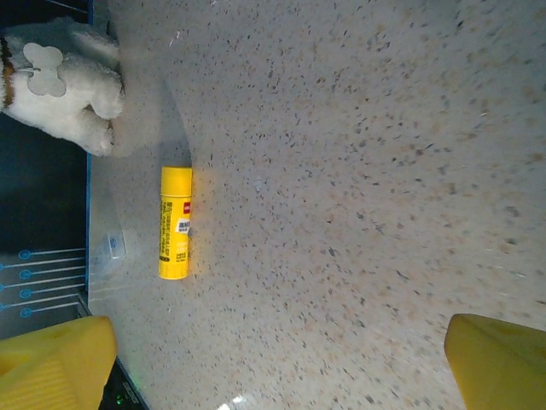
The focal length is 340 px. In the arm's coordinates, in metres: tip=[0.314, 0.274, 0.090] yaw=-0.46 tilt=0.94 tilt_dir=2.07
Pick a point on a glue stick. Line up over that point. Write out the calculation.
Glue stick: pixel (175, 177)
Where the gripper would land: (413, 289)
Gap right in the picture ~ -0.190 m
Gap up in the picture ~ 0.066 m
Picture right, in the arm's axes = (cos(yaw), sin(yaw)) = (cos(-0.46), sin(-0.46)) = (0.896, -0.444)
Picture up, in the arm's axes = (-sin(yaw), cos(yaw)) = (0.444, 0.896)
Move = gap right * picture right + gap up * picture up = -0.190 * (0.896, -0.444) + 0.066 * (0.444, 0.896) = (-0.141, 0.143) m
Goal = tip + move = (0.314, 0.274) + (-0.141, 0.143) = (0.173, 0.417) m
Length of the move = sqrt((-0.141)**2 + 0.143**2) = 0.201 m
Lined up before the move (within 0.02 m)? 0.201 >= 0.02, so no
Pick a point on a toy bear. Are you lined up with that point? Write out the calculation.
Toy bear: pixel (61, 87)
Where the gripper would land: (413, 289)
Gap right in the picture ~ -0.366 m
Gap up in the picture ~ 0.182 m
Picture right, in the arm's axes = (cos(yaw), sin(yaw)) = (cos(-0.46), sin(-0.46)) = (0.896, -0.444)
Picture up, in the arm's axes = (-sin(yaw), cos(yaw)) = (0.444, 0.896)
Move = gap right * picture right + gap up * picture up = -0.366 * (0.896, -0.444) + 0.182 * (0.444, 0.896) = (-0.247, 0.326) m
Goal = tip + move = (0.314, 0.274) + (-0.247, 0.326) = (0.067, 0.600) m
Length of the move = sqrt((-0.247)**2 + 0.326**2) = 0.409 m
Lined up (within 0.02 m)? 0.409 >= 0.02, so no
